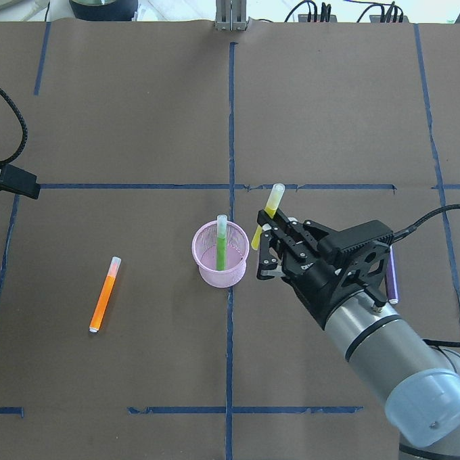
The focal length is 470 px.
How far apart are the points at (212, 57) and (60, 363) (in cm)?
67.9
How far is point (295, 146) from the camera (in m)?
0.93
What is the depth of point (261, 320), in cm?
80.8
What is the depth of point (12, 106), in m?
0.96
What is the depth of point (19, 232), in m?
0.86
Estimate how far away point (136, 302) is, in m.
0.82
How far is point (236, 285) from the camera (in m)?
0.83
